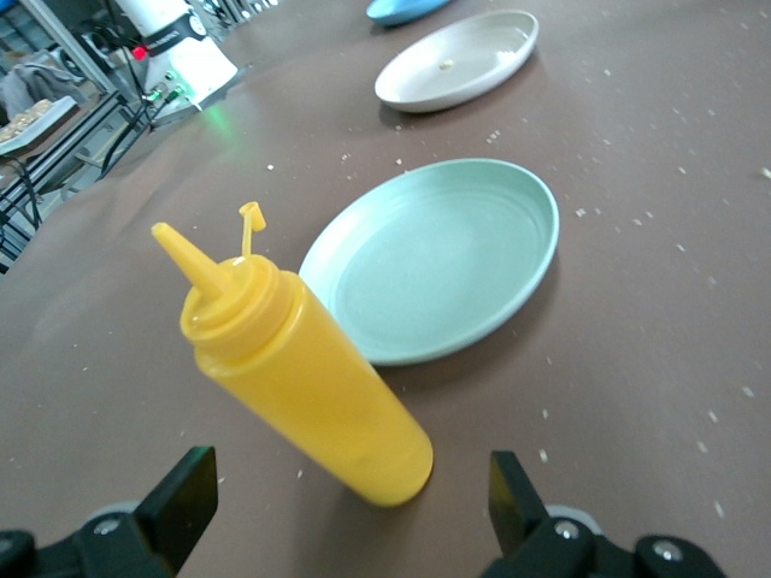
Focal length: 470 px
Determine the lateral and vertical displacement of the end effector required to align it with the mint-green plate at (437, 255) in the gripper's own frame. 0.050 m to the right / 0.064 m up
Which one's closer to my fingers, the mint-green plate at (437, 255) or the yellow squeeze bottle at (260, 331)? the yellow squeeze bottle
